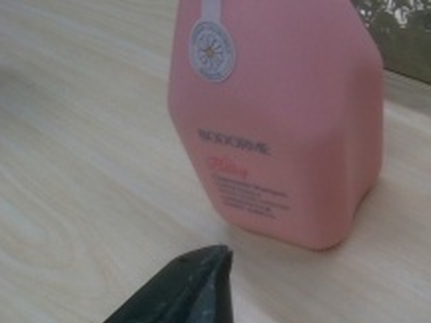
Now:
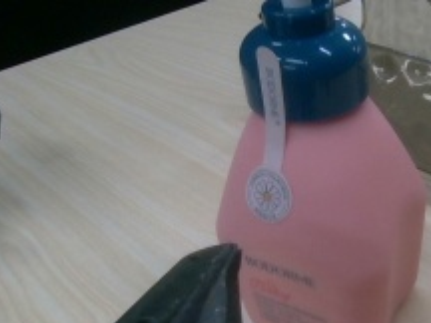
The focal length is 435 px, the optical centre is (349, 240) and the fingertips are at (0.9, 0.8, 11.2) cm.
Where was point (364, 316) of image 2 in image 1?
[322, 186]
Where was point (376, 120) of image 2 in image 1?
out of view
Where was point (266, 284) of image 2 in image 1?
[223, 161]
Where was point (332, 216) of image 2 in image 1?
[277, 69]
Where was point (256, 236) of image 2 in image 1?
[205, 102]
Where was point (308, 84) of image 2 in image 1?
out of view
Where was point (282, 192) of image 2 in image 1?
[224, 45]
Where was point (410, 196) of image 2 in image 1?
[363, 61]
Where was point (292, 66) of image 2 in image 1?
out of view
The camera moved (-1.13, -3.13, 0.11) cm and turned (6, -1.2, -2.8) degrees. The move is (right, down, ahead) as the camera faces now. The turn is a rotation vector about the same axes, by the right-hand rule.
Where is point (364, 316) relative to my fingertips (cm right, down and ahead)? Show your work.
Match in image 1: (322, 186)
Lens distortion: small
Corrected for the turn = (322, 186) rotated by (-6, 1.2, 2.8) degrees = (333, 231)
Shift in y = 231 − 316 = -85 px
Pixels from centre = 231 − 240 = -9 px
Depth = (focal length × move down − pixels from centre × move ahead) ÷ shift = (435 × (-3.13) − (-9) × 0.11) ÷ (-85) = (-1361.55 − (-0.99)) ÷ (-85) = -1360.56 ÷ (-85) = 16.0 cm
Right of the camera = (x − centre x) × depth ÷ focal length = (364 − 349) × 16.0 ÷ 435 = 0.6 cm
Down from the camera = (y − centre y) × depth ÷ focal length = (316 − 240) × 16.0 ÷ 435 = 2.8 cm
From the fingertips = (right, down, depth) − fingertips = (0.6, 2.8, 16.0) − (0.9, 0.8, 11.2) = (-0.3, 2.0, 4.8) cm
Is that point where the fingertips would close? no
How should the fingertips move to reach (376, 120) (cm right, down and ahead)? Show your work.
Match in image 1: out of view, so can't triangulate
Estimated depth ≈ 13.7 cm
Right of the camera = (x − centre x) × depth ÷ focal length = (376 − 349) × 13.7 ÷ 435 = 0.9 cm
Down from the camera = (y − centre y) × depth ÷ focal length = (120 − 240) × 13.7 ÷ 435 = -3.8 cm
From the fingertips = (right, down, depth) − fingertips = (0.9, -3.8, 13.7) − (0.9, 0.8, 11.2) = (0.0, -4.6, 2.5) cm
Is that point where the fingertips would close? no
